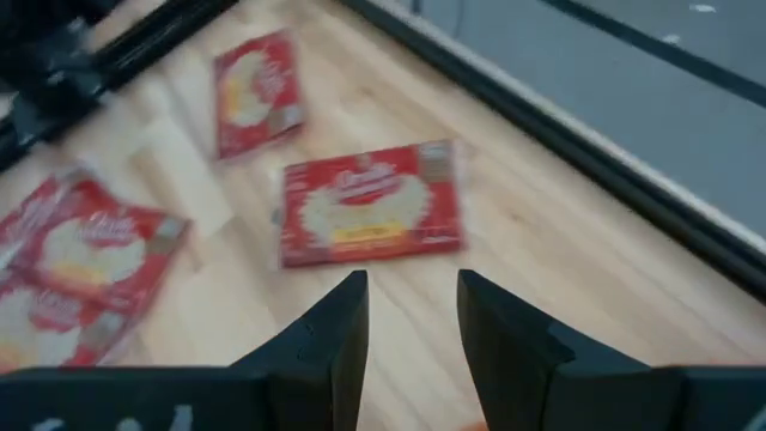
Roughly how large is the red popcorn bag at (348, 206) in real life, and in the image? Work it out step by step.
True size ~ 15.9 cm
Edges: (283, 213), (457, 195)
Size in pixels = sqrt((457 - 283)**2 + (213 - 195)**2) = 175 px
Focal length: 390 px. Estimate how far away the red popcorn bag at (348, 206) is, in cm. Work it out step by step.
Distance = focal length * true size / size in pixels = 390 * 15.9 / 175 = 35.4 cm
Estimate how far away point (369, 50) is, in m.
0.459
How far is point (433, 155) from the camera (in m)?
0.358
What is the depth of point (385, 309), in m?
0.317
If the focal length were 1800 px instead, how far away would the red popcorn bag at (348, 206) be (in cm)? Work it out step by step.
Distance = focal length * true size / size in pixels = 1800 * 15.9 / 175 = 163.5 cm
